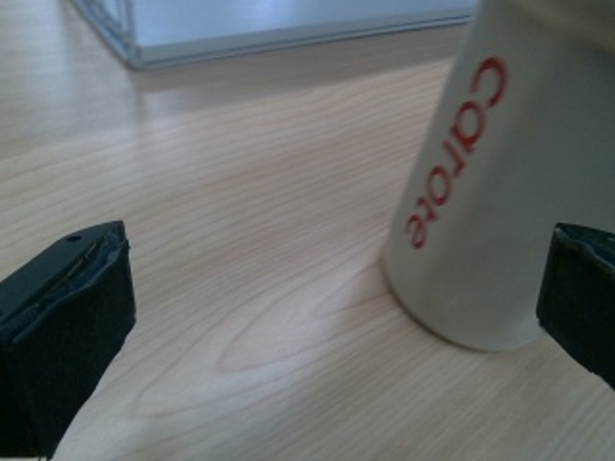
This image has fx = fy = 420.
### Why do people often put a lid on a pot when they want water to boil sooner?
The lid traps heat and steam, so the water warms up faster.

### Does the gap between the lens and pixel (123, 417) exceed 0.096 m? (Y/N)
Y.

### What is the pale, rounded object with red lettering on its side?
A cup or tumbler

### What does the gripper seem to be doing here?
It seems to be moving in to pick up the cup on the table.

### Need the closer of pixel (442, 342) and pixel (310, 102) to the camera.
Pixel (442, 342).

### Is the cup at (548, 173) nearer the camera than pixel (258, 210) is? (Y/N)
Y.

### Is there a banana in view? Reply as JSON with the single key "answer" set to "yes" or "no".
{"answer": "no"}

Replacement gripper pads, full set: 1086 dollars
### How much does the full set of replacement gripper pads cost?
The full set costs 1086 dollars.

